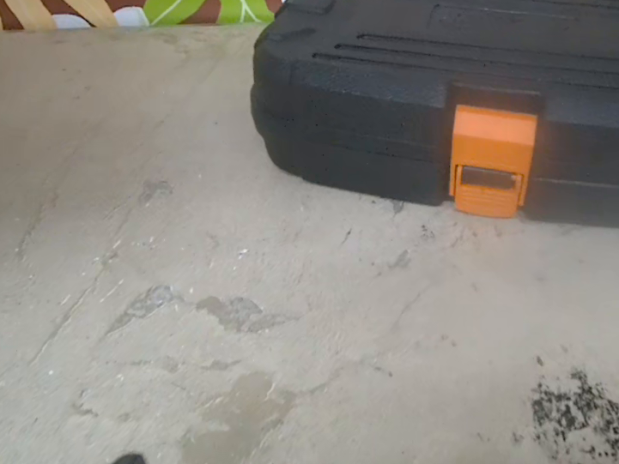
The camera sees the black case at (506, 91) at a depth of 24 centimeters.
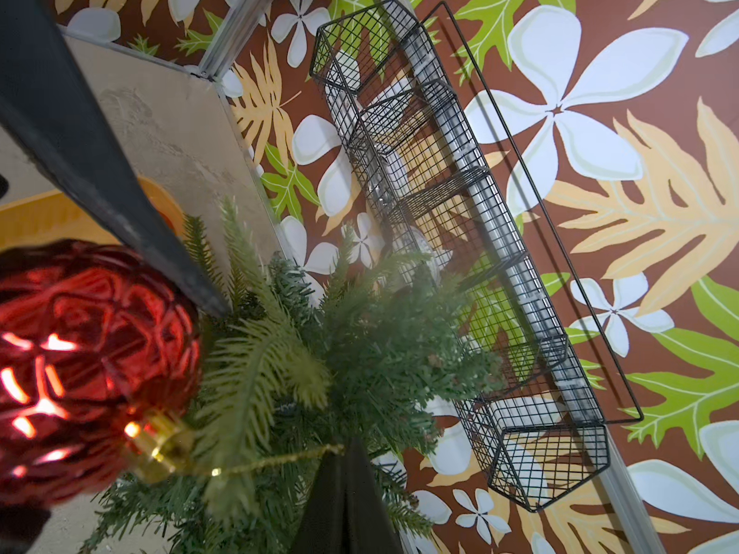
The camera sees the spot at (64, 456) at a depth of 5 centimeters.
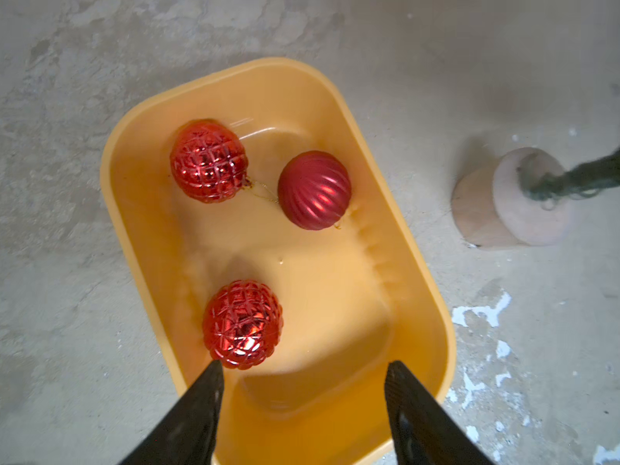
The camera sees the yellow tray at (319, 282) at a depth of 23 centimeters.
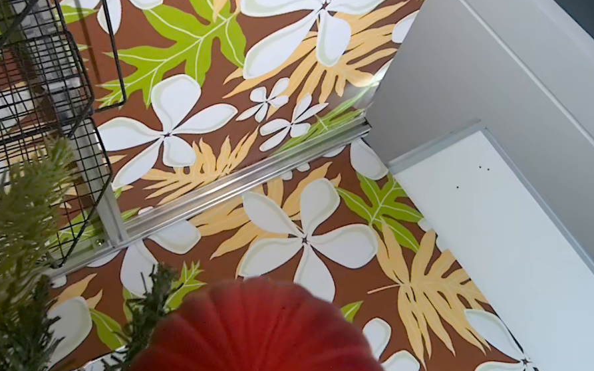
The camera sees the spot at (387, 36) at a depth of 76 centimeters.
